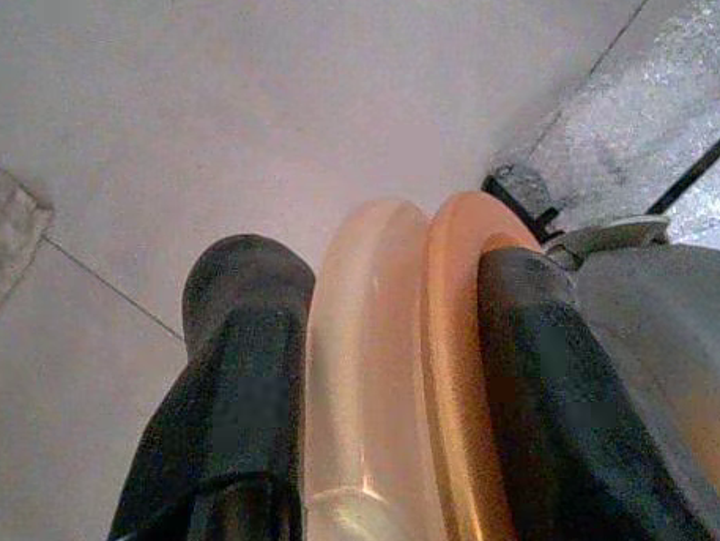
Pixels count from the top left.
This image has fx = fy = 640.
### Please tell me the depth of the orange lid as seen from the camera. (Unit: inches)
2.9 inches

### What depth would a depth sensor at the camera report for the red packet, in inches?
not found

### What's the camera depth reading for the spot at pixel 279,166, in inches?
26.3 inches

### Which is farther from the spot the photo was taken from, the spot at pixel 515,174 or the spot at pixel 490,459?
the spot at pixel 515,174

